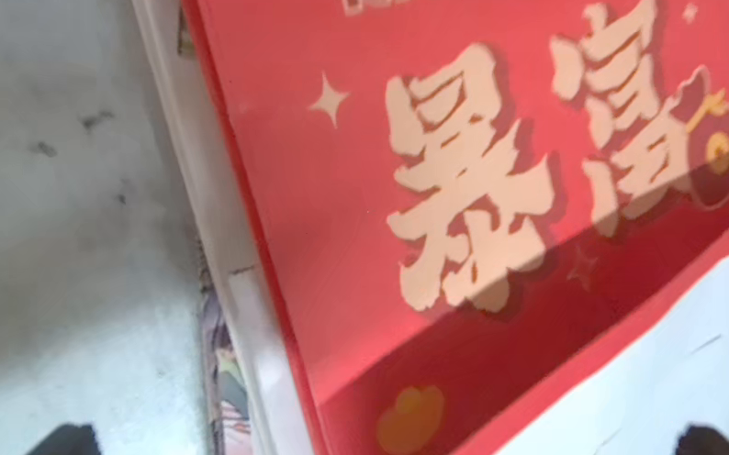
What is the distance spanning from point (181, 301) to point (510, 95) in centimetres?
11.0

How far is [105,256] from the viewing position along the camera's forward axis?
163mm

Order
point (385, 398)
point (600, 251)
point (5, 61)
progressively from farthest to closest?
point (600, 251), point (385, 398), point (5, 61)

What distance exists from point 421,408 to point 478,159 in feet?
0.22

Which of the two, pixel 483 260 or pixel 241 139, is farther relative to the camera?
pixel 483 260

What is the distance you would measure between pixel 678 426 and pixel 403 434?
4.44 inches

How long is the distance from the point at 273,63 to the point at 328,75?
0.01 metres

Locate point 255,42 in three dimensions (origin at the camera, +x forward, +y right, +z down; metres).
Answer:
(0.151, -0.027, -0.044)

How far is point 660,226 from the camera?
22.3 cm

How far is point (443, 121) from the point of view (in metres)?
0.17

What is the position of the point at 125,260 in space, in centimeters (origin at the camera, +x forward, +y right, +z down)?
(16.5, -6.1, 0.7)

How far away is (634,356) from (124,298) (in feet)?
0.48

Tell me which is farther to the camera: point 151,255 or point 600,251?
point 600,251

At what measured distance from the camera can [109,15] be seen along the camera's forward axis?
0.16m

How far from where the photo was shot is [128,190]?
163 millimetres

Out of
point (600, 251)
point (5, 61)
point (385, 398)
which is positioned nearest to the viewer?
point (5, 61)

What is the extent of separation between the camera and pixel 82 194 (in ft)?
0.52

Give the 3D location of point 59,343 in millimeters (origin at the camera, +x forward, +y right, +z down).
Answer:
(159, -74, 25)

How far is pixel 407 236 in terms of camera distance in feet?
0.57

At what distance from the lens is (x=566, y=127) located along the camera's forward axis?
7.74 inches

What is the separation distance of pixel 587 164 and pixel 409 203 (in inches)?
2.74

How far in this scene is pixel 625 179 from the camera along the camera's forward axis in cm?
21.2

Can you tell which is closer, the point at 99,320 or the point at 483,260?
the point at 99,320
